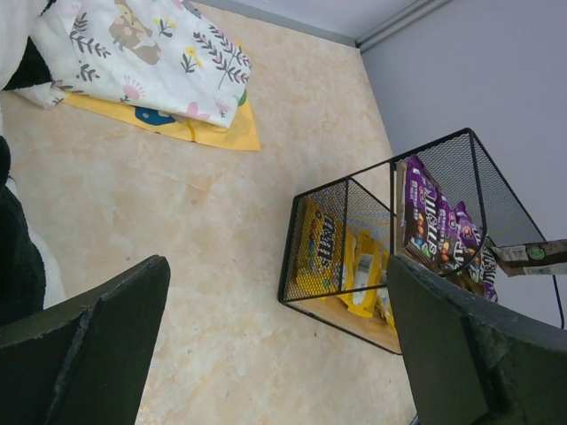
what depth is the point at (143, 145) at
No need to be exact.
40 cm
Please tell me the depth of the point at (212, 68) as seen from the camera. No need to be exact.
46 cm
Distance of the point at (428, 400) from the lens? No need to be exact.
11 cm
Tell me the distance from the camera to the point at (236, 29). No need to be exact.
55 cm
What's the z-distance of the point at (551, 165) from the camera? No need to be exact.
73 cm
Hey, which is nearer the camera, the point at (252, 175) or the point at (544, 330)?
the point at (544, 330)
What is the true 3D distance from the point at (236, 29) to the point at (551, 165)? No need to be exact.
63 cm
